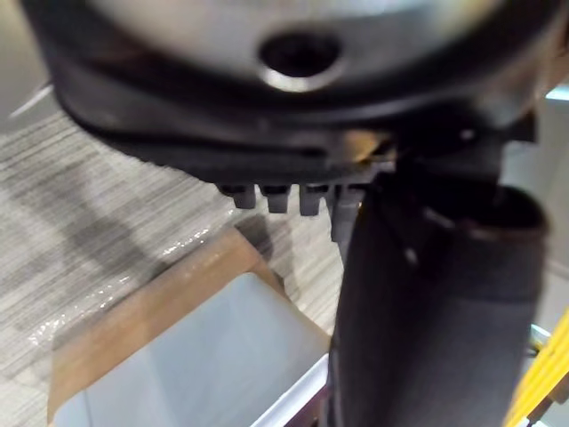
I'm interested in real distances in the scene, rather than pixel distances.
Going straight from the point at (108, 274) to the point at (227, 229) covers 12.6 inches.
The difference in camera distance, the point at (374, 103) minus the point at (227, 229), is -28.5 inches.
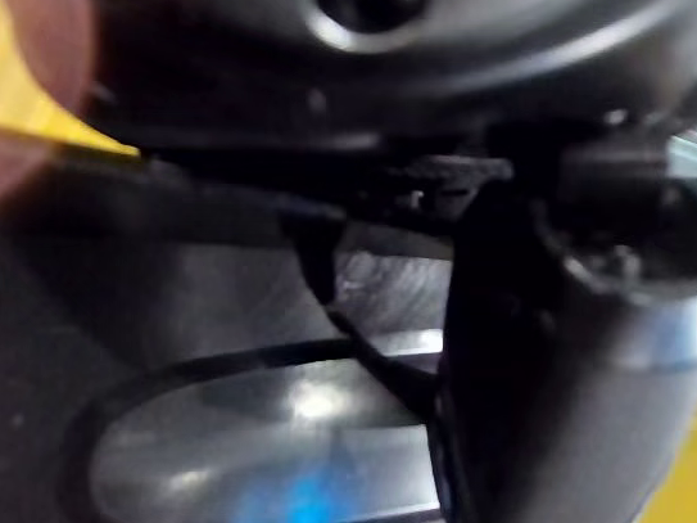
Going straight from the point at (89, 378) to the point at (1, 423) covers 0.8 inches.
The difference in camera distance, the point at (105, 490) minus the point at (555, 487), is 1.7 inches.
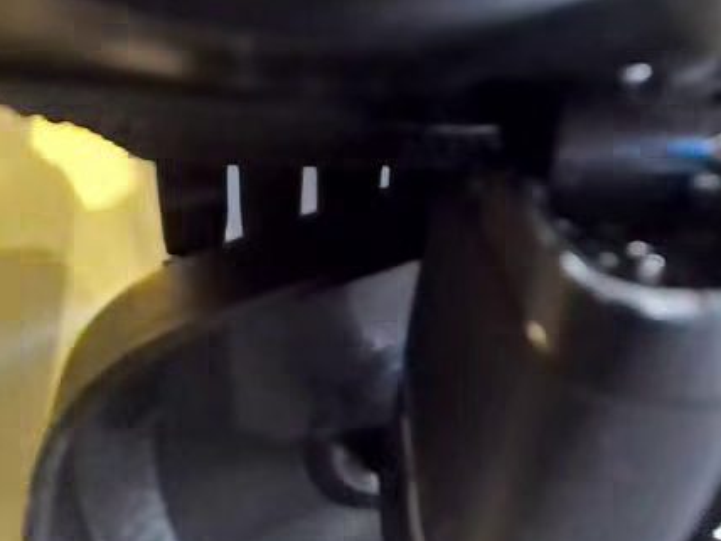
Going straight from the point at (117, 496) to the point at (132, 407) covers 0.8 inches.
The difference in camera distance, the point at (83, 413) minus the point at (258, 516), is -0.8 inches.
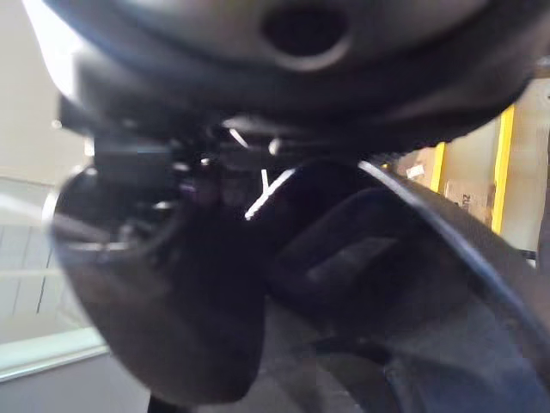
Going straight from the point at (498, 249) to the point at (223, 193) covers 2.8 inches.
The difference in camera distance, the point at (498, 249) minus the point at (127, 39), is 0.9 inches.
